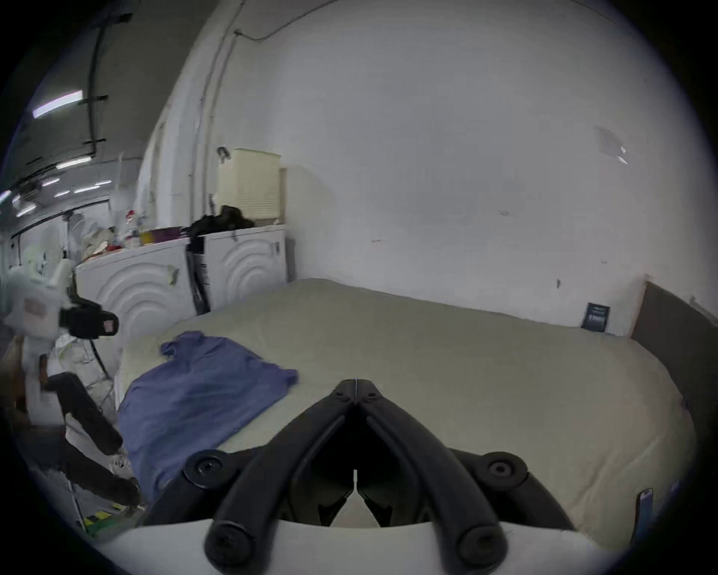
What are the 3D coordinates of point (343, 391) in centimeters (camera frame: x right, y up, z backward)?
(-0.8, -5.0, -9.5)

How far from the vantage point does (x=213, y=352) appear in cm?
53.7

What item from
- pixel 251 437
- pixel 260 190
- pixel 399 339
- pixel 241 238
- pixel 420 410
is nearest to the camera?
pixel 251 437

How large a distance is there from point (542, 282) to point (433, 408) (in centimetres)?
85.3

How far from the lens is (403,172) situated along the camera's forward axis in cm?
97.2

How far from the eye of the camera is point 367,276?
1233mm

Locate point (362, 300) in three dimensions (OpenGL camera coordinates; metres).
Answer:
(0.018, -0.061, -1.009)

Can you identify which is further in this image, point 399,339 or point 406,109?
point 406,109

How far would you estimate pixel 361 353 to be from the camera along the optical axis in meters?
0.594

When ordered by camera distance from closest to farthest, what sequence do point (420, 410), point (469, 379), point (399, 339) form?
point (420, 410) → point (469, 379) → point (399, 339)

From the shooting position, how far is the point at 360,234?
1188mm

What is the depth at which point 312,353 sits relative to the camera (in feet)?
1.903

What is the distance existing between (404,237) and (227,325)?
915mm

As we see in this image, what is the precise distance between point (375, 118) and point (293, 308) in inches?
43.30

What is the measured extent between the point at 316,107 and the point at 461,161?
1014 millimetres

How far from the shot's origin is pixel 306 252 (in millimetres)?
1425

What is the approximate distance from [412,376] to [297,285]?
2.933 ft

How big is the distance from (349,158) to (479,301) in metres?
1.055

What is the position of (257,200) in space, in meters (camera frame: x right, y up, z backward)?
(-0.638, 0.544, -1.162)

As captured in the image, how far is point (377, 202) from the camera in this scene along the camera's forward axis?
1086mm

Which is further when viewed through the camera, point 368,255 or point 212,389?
point 368,255

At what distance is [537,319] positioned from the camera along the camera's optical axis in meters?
0.810

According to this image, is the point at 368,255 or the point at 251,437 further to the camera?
the point at 368,255
